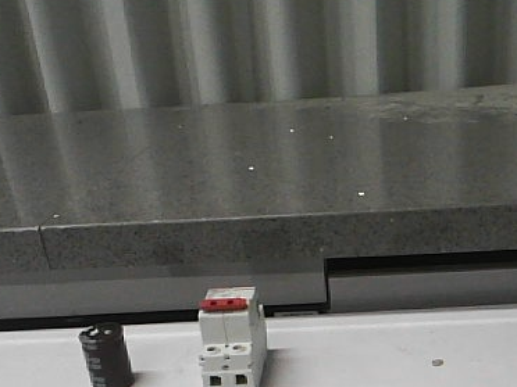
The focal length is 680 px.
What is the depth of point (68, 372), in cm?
53.7
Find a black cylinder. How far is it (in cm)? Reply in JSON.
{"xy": [106, 359], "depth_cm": 49.5}
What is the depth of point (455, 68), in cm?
105.7
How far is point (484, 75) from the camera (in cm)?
108.6
